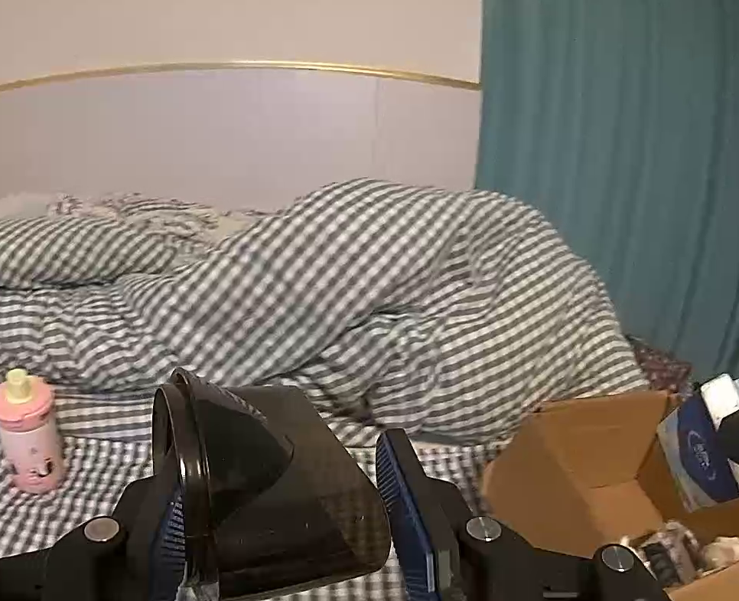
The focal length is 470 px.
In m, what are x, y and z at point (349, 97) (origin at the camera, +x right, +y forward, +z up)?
(-0.041, 1.312, 0.600)

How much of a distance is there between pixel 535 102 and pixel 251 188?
1.00 meters

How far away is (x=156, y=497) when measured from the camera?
0.08m

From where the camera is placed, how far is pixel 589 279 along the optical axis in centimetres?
75.7

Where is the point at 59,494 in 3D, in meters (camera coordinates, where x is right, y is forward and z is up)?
(-0.381, 0.462, -0.246)

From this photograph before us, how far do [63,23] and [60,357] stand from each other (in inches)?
47.22

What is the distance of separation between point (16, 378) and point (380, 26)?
130.7cm

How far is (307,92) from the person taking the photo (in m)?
1.29

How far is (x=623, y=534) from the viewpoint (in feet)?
1.59

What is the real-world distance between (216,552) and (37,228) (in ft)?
2.29

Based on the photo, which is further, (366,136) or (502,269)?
(366,136)

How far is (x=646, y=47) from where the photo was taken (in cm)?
143.1

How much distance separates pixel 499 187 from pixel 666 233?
0.90 meters

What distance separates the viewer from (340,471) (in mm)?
117

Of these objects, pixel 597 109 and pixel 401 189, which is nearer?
pixel 401 189

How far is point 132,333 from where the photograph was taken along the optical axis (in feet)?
1.80

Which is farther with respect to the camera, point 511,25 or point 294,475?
point 511,25

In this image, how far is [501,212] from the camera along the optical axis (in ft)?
2.42

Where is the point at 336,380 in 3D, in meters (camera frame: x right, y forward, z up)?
(-0.043, 0.622, -0.107)

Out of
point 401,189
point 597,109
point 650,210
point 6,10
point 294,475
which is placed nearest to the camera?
point 294,475

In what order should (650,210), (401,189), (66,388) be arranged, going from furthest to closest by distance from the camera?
1. (650,210)
2. (401,189)
3. (66,388)

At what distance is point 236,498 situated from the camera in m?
0.09

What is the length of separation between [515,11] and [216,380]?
1484 millimetres
